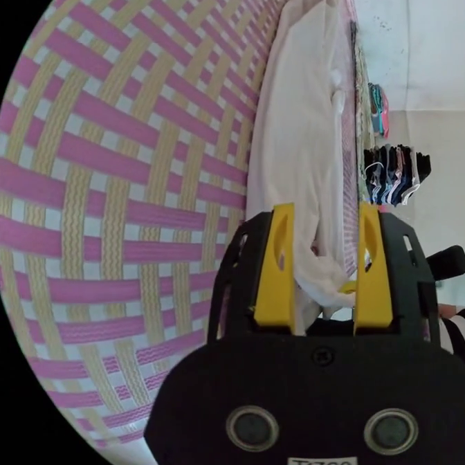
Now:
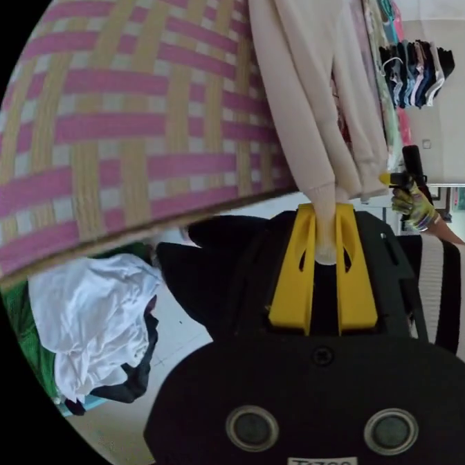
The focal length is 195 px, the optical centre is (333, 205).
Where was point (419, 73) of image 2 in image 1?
[397, 178]
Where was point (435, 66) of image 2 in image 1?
[412, 172]
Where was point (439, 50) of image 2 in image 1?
[418, 155]
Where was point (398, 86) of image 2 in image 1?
[377, 188]
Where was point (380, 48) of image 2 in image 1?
[365, 150]
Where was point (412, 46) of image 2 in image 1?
[394, 150]
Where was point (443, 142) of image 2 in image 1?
[416, 230]
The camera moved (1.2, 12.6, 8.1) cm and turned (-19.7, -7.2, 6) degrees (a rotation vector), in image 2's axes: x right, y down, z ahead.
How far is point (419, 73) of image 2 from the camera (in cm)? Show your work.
Match in image 1: (397, 178)
Lens distortion: too large to triangulate
Estimated depth ≈ 73.5 cm
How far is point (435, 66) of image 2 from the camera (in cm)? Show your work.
Match in image 1: (412, 172)
Lens distortion: too large to triangulate
Estimated depth ≈ 69.5 cm
